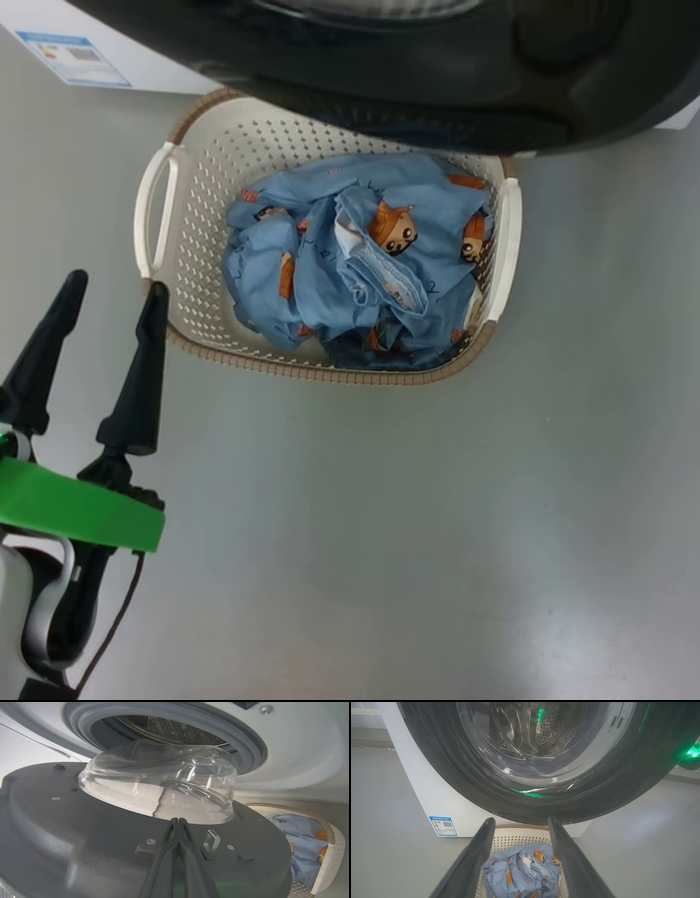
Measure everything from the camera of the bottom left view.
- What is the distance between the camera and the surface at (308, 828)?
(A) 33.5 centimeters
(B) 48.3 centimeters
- A
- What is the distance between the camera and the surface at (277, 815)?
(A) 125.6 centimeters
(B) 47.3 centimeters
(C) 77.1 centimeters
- B
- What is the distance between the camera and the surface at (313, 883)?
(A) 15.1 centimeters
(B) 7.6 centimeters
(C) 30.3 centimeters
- C
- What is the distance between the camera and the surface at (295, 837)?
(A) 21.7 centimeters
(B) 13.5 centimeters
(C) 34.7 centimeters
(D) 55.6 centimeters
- C
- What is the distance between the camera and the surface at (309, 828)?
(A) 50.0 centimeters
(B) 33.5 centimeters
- B
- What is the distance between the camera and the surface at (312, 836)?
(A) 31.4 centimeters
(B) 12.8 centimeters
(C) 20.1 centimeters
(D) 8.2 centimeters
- A
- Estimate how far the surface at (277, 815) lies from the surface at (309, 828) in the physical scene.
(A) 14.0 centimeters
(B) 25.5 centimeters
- A
